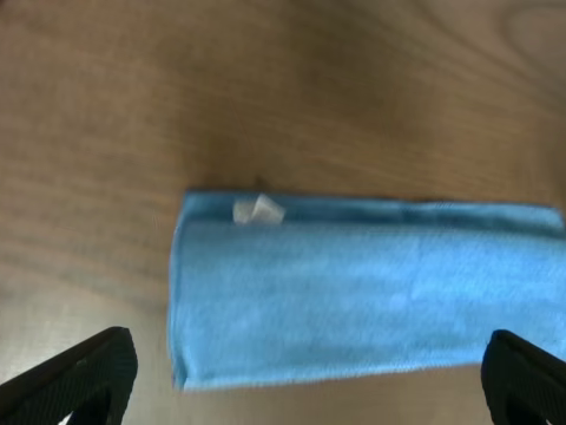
- the point at (58,344)/the point at (336,181) closer to camera: point at (58,344)
- the point at (58,261) camera range (inches): 8.3
- the point at (67,168) distance to camera (inches): 8.4
- camera-to-point at (270,312) distance (inches): 8.4
- the point at (543,385) z distance from camera (inches): 2.7
- sensor-to-point at (79,267) distance (inches): 8.4
